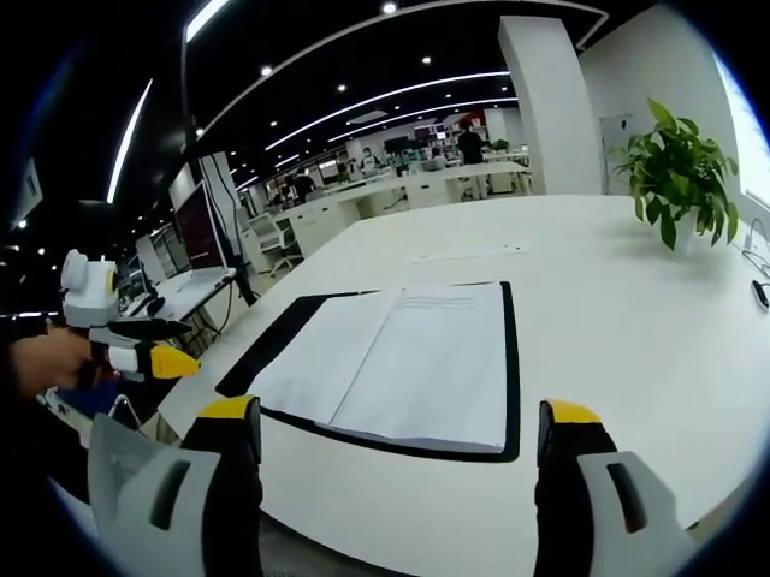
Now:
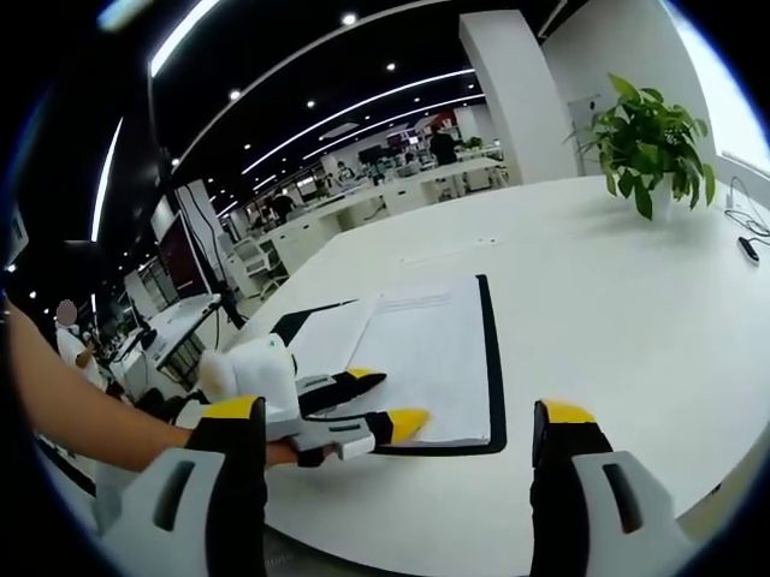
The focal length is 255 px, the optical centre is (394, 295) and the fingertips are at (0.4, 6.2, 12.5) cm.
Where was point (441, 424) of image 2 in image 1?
[456, 427]
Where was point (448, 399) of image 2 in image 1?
[464, 403]
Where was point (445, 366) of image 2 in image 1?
[464, 369]
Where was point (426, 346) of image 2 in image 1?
[446, 348]
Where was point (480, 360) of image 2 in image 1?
[499, 367]
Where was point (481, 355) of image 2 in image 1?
[501, 362]
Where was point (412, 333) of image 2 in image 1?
[432, 332]
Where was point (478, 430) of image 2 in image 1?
[492, 438]
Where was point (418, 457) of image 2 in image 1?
[429, 459]
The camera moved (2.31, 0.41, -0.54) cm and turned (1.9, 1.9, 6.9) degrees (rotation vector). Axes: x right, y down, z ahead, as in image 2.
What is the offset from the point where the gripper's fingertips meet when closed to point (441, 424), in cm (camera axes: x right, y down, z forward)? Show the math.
In image 1: (456, 427)
Lens distortion: too large to triangulate
Depth ~ 21.7 cm
Right of the camera ~ 4.5 cm
Down from the camera ~ 12.2 cm
From the fingertips = (right, down, depth) - fingertips = (4.5, 12.2, 21.7) - (0.4, 6.2, 12.5) = (4.1, 6.0, 9.2) cm
If I closed now, would that point be between the fingertips? no
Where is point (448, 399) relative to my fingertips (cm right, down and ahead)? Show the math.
In image 1: (464, 403)
Lens distortion: too large to triangulate
Depth ~ 23.9 cm
Right of the camera ~ 5.4 cm
Down from the camera ~ 10.6 cm
From the fingertips = (right, down, depth) - fingertips = (5.4, 10.6, 23.9) - (0.4, 6.2, 12.5) = (5.0, 4.4, 11.4) cm
If I closed now, would that point be between the fingertips? no
